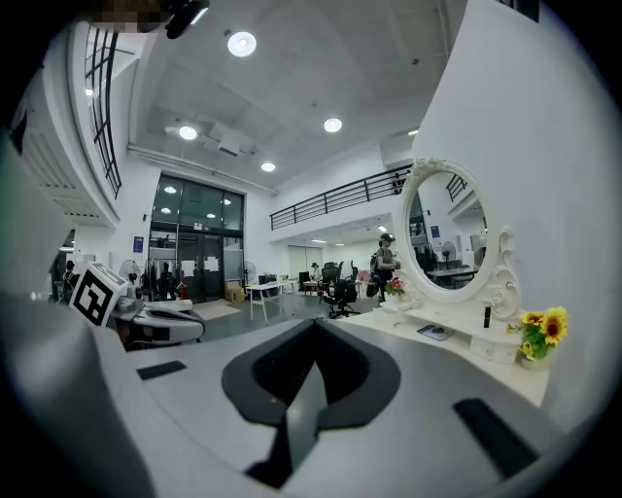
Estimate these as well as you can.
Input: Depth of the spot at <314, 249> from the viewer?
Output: approximately 6.61 m
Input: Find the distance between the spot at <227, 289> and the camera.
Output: approximately 4.51 m
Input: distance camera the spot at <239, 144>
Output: approximately 3.85 m
